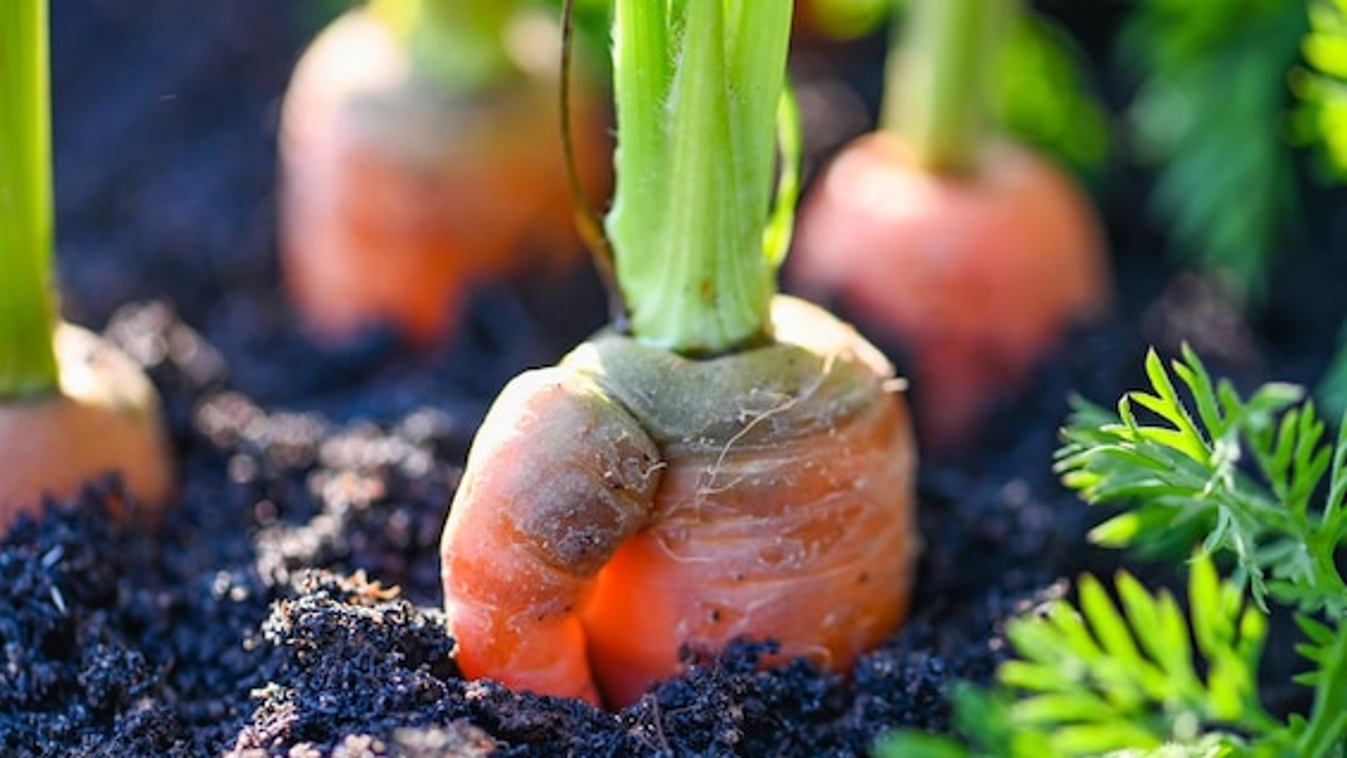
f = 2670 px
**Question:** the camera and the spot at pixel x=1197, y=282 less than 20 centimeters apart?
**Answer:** No

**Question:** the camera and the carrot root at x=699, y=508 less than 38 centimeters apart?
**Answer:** Yes

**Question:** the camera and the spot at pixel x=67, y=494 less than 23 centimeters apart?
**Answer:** No

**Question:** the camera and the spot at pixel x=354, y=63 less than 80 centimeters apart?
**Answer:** Yes

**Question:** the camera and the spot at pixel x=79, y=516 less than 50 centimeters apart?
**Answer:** Yes

